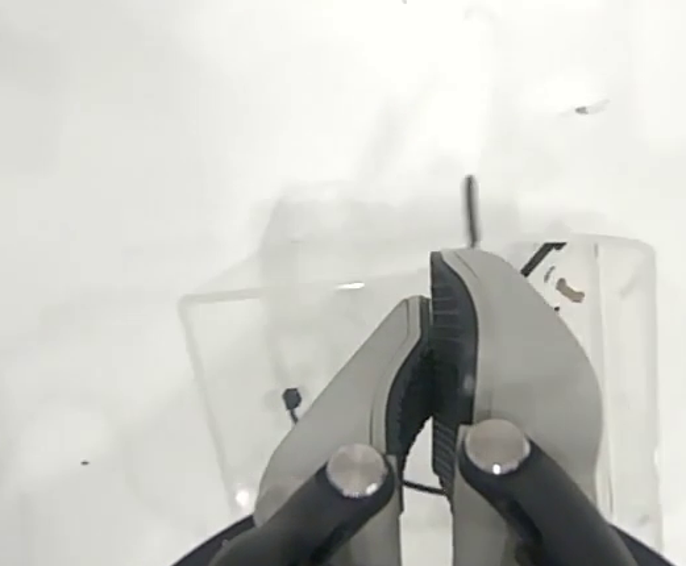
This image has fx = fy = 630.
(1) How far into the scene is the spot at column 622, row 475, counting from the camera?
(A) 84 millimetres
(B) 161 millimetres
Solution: (B) 161 millimetres
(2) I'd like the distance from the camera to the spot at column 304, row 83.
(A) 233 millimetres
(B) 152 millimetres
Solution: (B) 152 millimetres
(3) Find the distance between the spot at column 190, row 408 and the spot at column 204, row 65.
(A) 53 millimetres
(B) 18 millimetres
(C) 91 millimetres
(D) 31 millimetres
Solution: (C) 91 millimetres
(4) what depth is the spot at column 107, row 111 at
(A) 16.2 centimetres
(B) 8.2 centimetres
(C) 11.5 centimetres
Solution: (A) 16.2 centimetres
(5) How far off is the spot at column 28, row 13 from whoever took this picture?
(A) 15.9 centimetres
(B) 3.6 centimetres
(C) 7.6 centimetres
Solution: (A) 15.9 centimetres
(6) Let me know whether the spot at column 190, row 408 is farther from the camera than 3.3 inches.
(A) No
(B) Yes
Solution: (B) Yes
